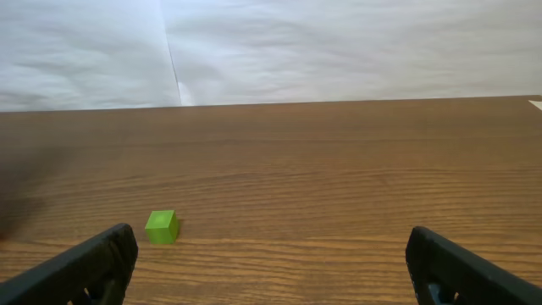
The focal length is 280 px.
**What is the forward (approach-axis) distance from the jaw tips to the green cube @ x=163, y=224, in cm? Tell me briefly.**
Looks like 16.0 cm.

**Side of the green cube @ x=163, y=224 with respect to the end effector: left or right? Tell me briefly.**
Hmm, left.

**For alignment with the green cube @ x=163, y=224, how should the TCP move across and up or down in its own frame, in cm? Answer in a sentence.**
It's 12.3 cm left and 14.0 cm down.

